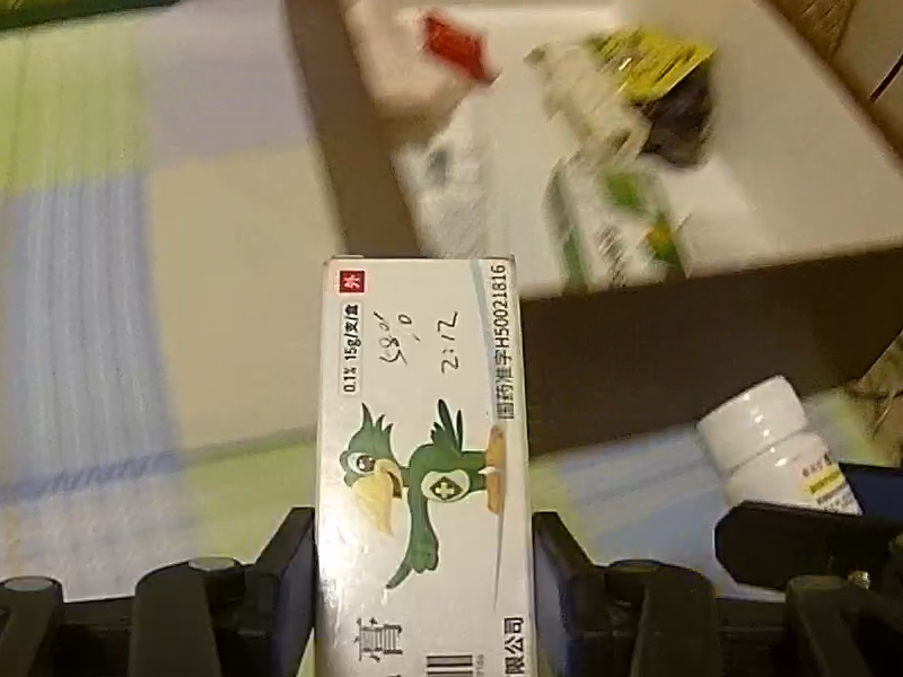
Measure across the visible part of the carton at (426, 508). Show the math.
Actual size ≈ 3.7 cm
Edges: (317, 508), (527, 508)
Size in pixels = 527 - 317 = 210 px
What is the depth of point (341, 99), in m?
0.368
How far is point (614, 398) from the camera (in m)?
0.321
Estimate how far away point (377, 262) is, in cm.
16.4
